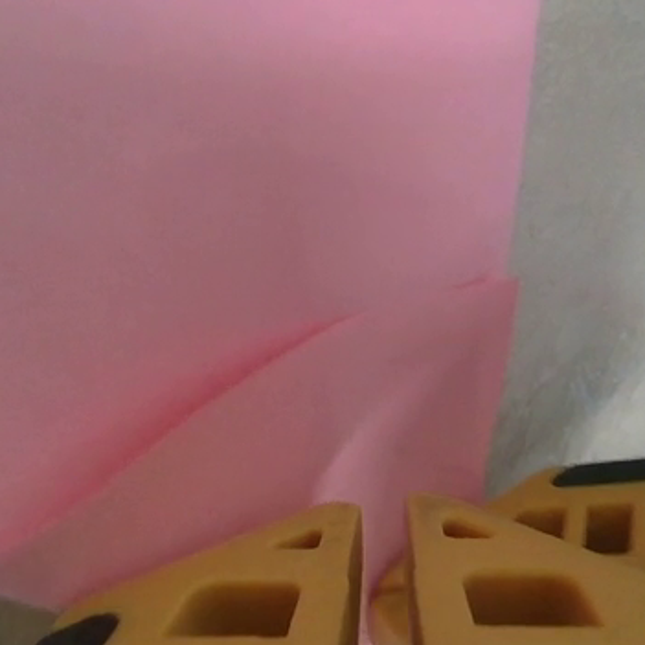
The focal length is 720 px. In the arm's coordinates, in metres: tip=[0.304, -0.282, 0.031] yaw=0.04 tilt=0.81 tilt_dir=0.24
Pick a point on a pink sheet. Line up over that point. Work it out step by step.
Pink sheet: at (160, 105)
Going straight down, the gripper lands at: (321, 491)
Error right in the picture ~ -0.019 m
Error up in the picture ~ 0.055 m
Picture right, in the arm's axes = (cos(yaw), sin(yaw)) = (cos(0.04), sin(0.04)) = (0.999, 0.040)
Picture up, in the arm's axes = (-sin(yaw), cos(yaw)) = (-0.040, 0.999)
Move = error right * picture right + error up * picture up = -0.019 * (0.999, 0.040) + 0.055 * (-0.040, 0.999) = (-0.021, 0.054) m
New position = tip + move = (0.304, -0.282) + (-0.021, 0.054) = (0.283, -0.228) m
Length of the move = sqrt((-0.021)**2 + 0.054**2) = 0.058 m
Lined up before moving (within 0.02 m)? 0.058 >= 0.02, so no
